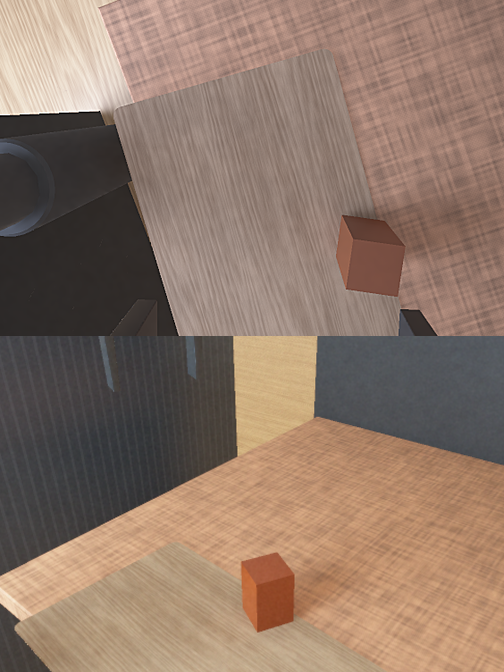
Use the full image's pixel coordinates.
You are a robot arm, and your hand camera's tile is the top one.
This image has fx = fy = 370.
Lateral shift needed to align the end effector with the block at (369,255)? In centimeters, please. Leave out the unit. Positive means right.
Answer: 6.8
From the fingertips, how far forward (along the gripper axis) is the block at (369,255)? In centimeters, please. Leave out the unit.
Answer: 17.7
